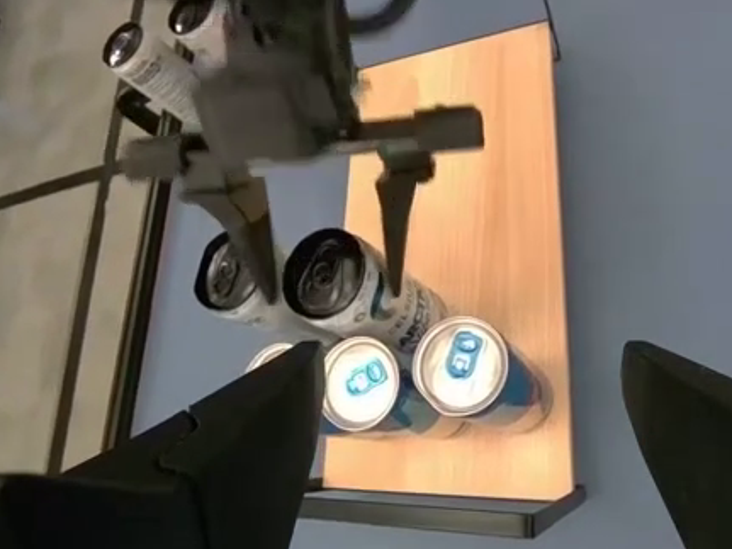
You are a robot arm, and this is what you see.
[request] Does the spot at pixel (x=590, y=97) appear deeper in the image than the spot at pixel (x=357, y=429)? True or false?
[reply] true
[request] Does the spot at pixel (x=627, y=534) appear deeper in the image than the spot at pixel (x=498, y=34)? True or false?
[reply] false
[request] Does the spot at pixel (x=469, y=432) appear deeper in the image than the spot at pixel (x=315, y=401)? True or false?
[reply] true
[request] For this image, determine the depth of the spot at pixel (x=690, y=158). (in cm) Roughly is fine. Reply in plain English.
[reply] It's 41 cm away.
